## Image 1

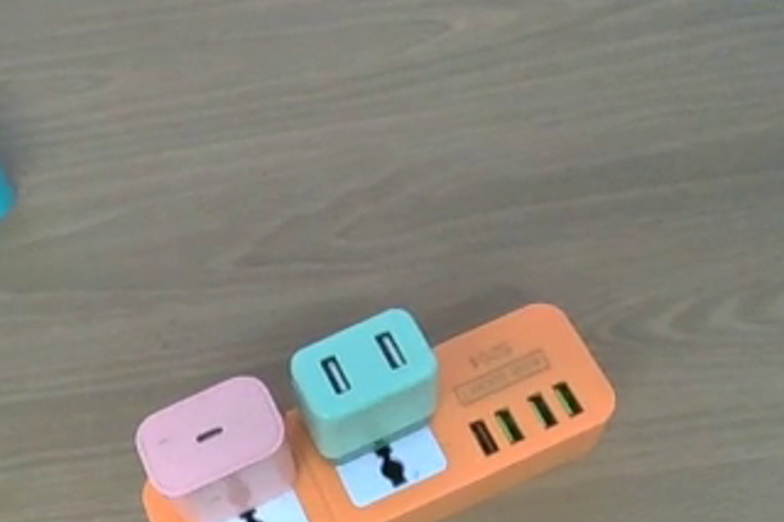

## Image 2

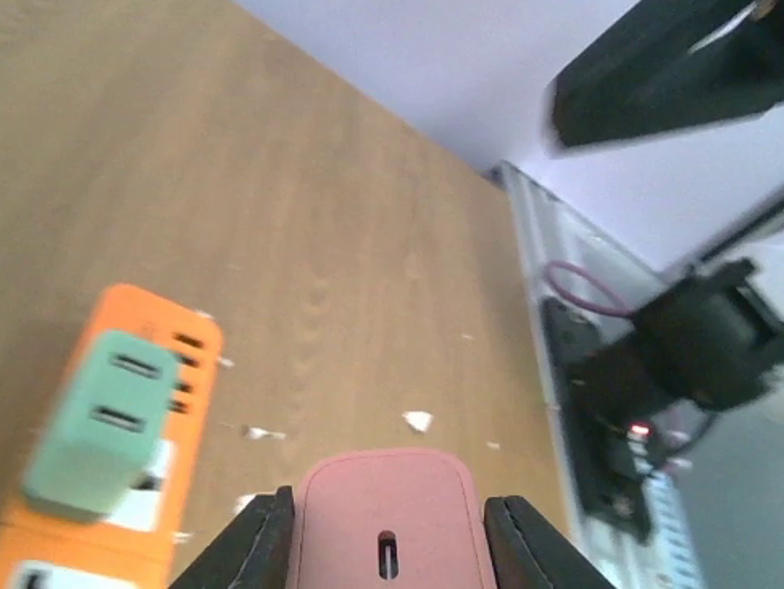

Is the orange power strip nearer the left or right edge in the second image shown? Left.
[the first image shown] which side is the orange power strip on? Right.
